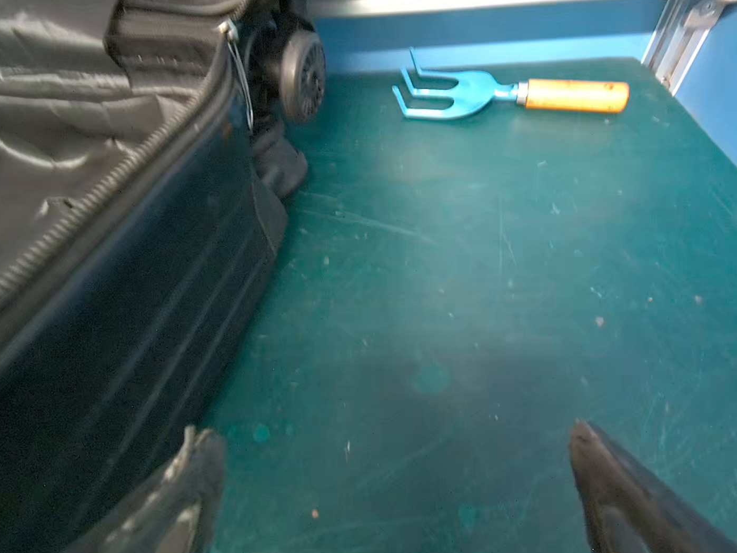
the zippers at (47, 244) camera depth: 3.8 inches.
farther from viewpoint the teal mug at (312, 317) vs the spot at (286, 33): Not in this picture.
